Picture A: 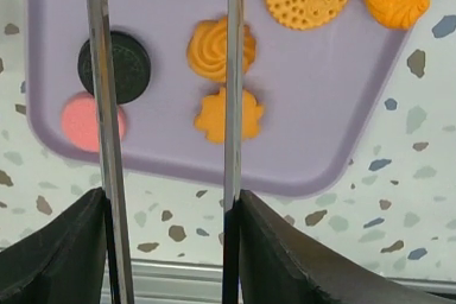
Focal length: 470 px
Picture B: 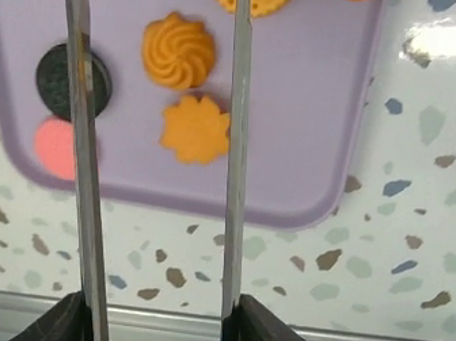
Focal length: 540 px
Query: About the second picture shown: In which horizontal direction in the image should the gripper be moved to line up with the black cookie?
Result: left
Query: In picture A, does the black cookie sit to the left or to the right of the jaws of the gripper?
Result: left
